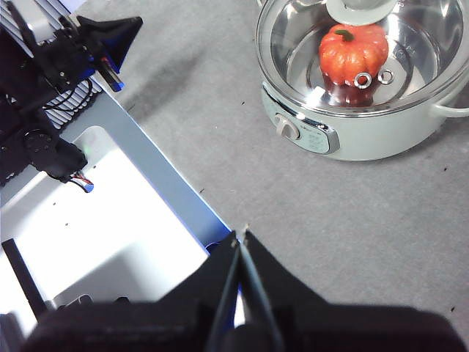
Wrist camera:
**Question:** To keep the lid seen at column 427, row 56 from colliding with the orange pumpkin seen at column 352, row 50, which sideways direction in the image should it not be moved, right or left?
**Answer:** left

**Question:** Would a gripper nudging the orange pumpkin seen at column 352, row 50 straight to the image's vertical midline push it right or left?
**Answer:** left

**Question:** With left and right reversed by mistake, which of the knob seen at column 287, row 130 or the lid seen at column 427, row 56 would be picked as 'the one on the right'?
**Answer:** the knob

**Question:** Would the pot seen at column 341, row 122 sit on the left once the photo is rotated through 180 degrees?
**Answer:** yes

